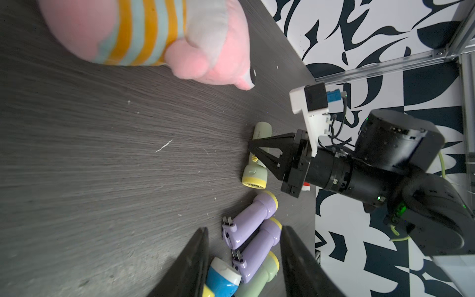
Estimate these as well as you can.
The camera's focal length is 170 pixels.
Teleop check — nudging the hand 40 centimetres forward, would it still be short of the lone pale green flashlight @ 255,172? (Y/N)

N

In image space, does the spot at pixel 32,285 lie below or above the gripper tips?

below

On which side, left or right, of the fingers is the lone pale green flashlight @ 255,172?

right

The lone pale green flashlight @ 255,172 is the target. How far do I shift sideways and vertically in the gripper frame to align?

2.5 centimetres right and 9.1 centimetres down

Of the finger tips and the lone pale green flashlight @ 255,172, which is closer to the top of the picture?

the lone pale green flashlight @ 255,172

